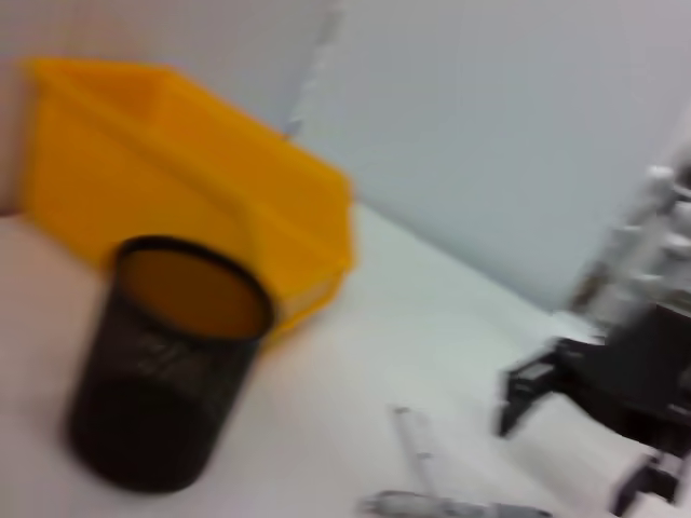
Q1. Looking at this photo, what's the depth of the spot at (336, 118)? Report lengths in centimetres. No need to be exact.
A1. Roughly 81 centimetres.

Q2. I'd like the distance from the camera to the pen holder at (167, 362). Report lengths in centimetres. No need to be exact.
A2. 29 centimetres, roughly.

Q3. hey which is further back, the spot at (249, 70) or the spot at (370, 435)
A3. My answer is the spot at (249, 70).

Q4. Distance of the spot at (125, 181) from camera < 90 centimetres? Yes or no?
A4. yes

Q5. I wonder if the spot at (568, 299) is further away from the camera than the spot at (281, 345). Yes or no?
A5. yes

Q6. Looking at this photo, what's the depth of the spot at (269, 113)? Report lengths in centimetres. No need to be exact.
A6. The camera is 82 centimetres from the spot at (269, 113).

